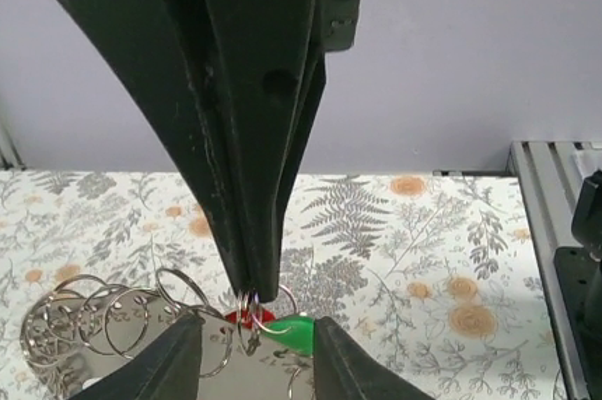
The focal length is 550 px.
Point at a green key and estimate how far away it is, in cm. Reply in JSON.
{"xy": [294, 330], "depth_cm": 17.7}
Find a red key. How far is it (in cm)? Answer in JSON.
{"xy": [266, 316], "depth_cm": 18.0}
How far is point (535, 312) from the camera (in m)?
0.470
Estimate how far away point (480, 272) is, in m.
0.517
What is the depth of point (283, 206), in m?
0.176
